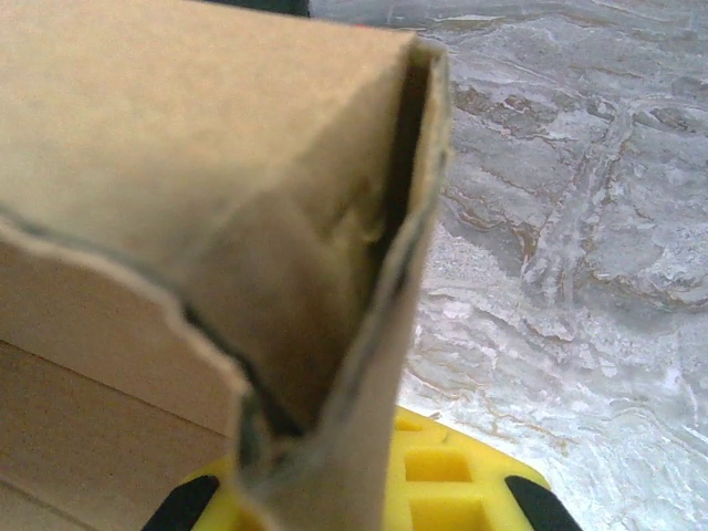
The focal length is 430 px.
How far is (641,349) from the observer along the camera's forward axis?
1.120 feet

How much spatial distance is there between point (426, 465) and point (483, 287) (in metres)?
0.31

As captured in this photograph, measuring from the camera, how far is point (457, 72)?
0.43 metres

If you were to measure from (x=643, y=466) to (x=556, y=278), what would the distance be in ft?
0.50

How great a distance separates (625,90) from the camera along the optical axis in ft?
1.32

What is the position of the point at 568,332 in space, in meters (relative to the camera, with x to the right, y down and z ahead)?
(0.174, 0.054, 0.351)

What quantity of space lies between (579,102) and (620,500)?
0.34m

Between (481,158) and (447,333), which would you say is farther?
(481,158)

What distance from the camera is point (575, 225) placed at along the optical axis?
37.4 centimetres

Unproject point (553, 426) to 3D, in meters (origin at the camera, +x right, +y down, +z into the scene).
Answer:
(0.154, 0.125, 0.334)

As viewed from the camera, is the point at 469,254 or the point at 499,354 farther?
the point at 469,254

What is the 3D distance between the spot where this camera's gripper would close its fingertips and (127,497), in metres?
0.06

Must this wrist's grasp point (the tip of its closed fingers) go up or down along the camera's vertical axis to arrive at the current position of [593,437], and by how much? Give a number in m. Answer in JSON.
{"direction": "down", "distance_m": 0.096}

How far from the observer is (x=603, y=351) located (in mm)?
344

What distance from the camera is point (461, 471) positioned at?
0.224ft

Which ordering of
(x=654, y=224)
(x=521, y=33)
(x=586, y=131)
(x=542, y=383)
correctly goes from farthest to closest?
(x=521, y=33), (x=586, y=131), (x=654, y=224), (x=542, y=383)

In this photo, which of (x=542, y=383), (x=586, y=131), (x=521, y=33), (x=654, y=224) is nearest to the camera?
(x=542, y=383)

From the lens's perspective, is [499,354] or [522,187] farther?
[522,187]

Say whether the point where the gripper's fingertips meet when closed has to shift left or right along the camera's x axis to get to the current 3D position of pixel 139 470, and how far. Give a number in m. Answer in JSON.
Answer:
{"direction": "left", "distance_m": 0.051}

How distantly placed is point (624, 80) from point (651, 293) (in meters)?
0.20

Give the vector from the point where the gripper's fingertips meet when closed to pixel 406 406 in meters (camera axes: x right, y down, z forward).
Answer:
(0.040, 0.079, 0.258)

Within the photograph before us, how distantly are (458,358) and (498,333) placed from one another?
0.04 meters

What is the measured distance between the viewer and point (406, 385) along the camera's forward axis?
356 mm

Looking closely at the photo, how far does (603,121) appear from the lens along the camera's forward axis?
0.40m

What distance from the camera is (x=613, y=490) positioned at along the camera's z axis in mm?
318

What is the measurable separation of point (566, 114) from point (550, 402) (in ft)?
0.86

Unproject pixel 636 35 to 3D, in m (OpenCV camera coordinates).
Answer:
(0.273, -0.223, 0.415)
